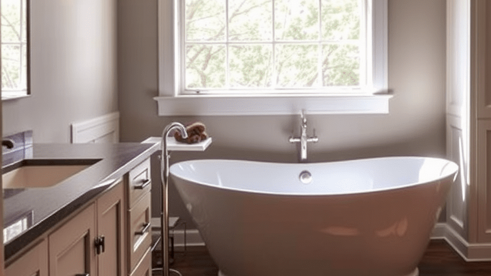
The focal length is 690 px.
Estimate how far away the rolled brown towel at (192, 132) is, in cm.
349.0
